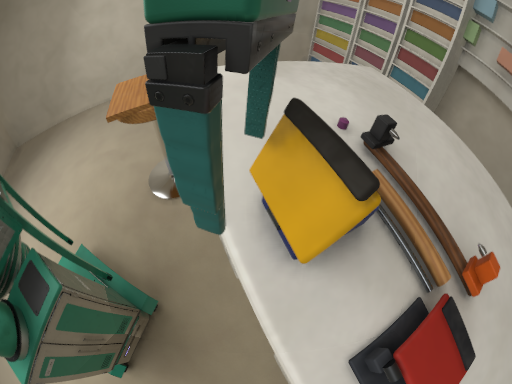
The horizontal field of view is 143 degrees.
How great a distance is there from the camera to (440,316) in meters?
0.185

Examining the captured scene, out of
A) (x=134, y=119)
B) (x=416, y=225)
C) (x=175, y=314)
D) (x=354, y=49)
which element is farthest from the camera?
(x=354, y=49)

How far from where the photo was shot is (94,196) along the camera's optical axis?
52.41 inches

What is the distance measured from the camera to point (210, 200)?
11.5 cm

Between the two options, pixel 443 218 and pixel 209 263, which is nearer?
pixel 443 218

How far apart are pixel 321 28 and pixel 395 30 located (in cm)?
139.0

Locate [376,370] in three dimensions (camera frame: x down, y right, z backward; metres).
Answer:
(0.242, 0.163, -0.168)

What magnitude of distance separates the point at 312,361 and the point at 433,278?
0.280 m

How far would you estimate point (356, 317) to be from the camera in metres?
0.245

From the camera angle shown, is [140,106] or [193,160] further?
[140,106]

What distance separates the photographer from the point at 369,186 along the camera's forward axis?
15.1cm

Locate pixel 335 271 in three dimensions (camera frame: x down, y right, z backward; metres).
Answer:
(0.125, 0.125, -0.290)

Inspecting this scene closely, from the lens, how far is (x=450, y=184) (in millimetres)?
440

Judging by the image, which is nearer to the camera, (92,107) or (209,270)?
(209,270)

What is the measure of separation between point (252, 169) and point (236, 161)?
12.3 cm

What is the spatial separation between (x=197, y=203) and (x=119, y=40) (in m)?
3.023

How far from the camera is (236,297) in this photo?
103.8 cm

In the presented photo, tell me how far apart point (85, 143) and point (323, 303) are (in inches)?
101.31

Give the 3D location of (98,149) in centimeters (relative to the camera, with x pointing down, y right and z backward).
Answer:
(-43.7, -162.0, -165.0)

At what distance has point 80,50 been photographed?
1.478 metres

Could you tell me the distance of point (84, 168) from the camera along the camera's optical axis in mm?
1495

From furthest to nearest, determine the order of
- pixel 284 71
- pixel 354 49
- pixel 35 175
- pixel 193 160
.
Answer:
pixel 354 49 > pixel 35 175 > pixel 284 71 > pixel 193 160

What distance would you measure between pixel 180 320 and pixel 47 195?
5.896 feet
